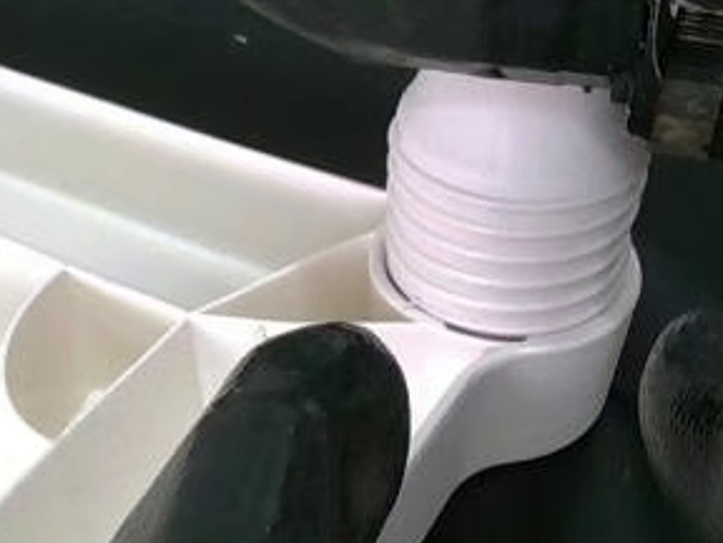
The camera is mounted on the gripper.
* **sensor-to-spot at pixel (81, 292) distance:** 19 centimeters
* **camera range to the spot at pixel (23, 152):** 24 centimeters
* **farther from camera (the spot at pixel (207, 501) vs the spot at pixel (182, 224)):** the spot at pixel (182, 224)
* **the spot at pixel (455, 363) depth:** 18 centimeters
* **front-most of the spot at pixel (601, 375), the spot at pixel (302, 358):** the spot at pixel (302, 358)
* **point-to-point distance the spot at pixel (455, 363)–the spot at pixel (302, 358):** 10 centimeters
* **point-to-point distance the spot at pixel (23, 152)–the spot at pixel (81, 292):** 7 centimeters
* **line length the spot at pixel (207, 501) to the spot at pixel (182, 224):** 17 centimeters
